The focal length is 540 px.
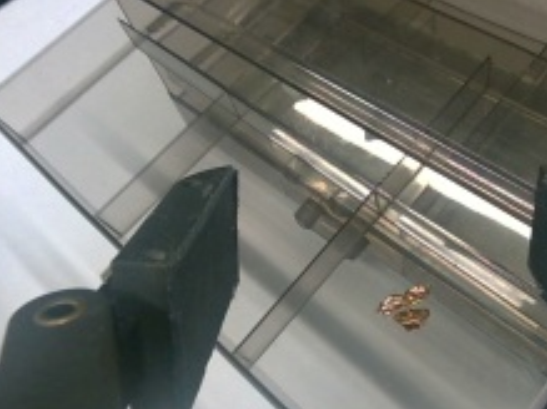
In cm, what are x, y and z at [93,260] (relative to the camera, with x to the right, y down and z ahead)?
(-9.1, 2.8, 29.2)

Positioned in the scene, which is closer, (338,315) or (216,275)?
(216,275)

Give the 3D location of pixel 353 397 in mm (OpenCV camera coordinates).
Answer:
(33, 80, 225)

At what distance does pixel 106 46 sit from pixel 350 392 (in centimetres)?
18.2

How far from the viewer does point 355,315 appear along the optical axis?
0.242 m

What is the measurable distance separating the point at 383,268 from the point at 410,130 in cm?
10.7

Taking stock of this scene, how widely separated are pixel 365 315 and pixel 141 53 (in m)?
0.156

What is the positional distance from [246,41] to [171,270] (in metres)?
0.141

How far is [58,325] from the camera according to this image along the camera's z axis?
6.8 centimetres

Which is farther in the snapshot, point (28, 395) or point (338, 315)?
point (338, 315)

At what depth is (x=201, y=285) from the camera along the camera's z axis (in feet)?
0.259

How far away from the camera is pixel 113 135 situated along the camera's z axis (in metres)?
0.334

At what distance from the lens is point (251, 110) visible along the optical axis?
0.678 feet

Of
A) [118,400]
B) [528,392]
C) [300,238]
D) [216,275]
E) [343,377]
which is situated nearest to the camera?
[118,400]

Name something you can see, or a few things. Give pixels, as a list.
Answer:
- thin divider wall (333, 275)

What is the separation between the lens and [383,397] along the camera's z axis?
222mm

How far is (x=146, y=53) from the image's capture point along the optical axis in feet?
0.824

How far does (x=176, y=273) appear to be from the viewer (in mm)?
70
